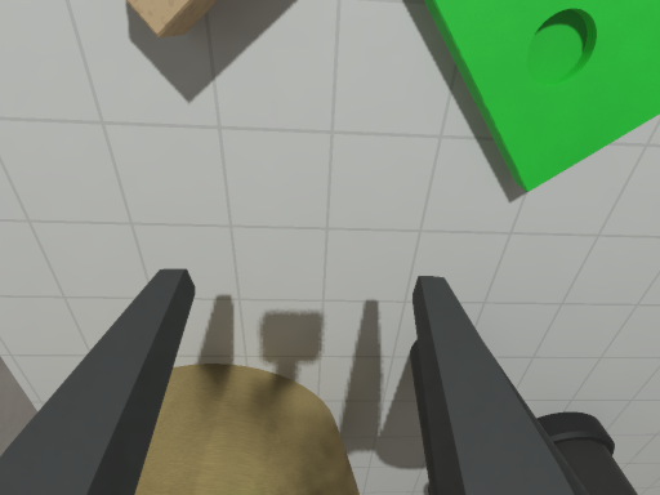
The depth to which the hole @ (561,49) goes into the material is 0.6 centimetres.
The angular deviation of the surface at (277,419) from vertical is 14°.
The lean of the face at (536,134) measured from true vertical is 90°.
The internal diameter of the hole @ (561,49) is 2.7 centimetres.
